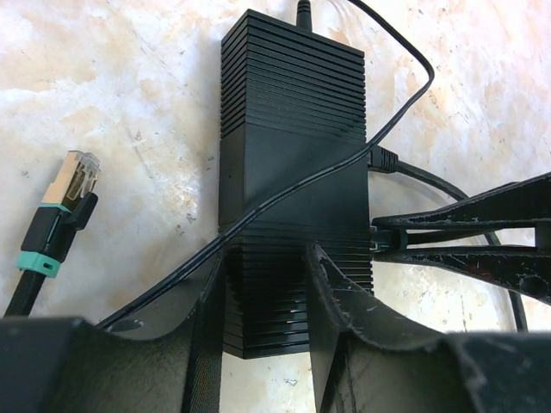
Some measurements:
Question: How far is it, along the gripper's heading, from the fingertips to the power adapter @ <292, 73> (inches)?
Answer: 2.3 inches

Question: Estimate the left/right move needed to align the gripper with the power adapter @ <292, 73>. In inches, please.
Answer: right: 0.4 inches

